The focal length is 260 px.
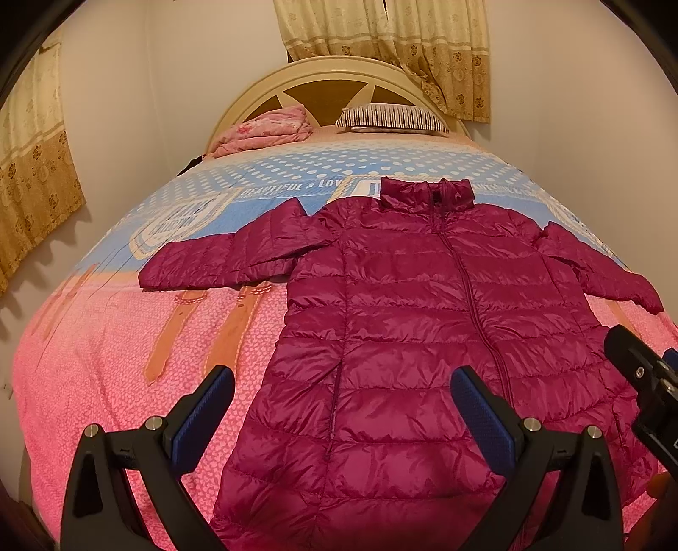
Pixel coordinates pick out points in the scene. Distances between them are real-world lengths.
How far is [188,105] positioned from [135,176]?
2.214ft

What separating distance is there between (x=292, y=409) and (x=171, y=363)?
0.571 feet

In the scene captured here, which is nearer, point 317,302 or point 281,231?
point 317,302

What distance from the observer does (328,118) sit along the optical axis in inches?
60.23

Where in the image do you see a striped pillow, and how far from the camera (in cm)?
[392, 117], 125.5 cm

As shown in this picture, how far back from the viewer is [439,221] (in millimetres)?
440

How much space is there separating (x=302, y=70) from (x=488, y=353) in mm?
1916

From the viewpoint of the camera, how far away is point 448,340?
0.243 meters

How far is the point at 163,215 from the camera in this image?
661 millimetres

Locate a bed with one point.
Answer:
(106, 360)

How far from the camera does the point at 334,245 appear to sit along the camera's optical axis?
1.230ft

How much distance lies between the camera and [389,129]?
4.182 ft

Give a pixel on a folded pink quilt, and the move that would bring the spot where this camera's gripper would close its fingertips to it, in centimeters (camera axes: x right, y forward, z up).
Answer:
[263, 132], offset (-43.1, 109.3, 92.2)

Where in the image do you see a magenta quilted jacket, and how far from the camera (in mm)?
[424,339], 247 mm

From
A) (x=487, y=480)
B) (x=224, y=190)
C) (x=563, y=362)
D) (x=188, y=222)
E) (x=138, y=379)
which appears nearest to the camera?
(x=487, y=480)

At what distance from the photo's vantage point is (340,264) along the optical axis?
34.2 centimetres

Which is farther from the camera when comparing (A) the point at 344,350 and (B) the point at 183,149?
(B) the point at 183,149

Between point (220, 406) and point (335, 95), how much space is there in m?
1.898

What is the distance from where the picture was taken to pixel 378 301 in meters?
0.291

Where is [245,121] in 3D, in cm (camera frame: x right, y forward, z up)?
(-69.3, 152.4, 123.3)

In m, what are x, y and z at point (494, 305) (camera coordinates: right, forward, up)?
(0.176, 0.270, -0.014)
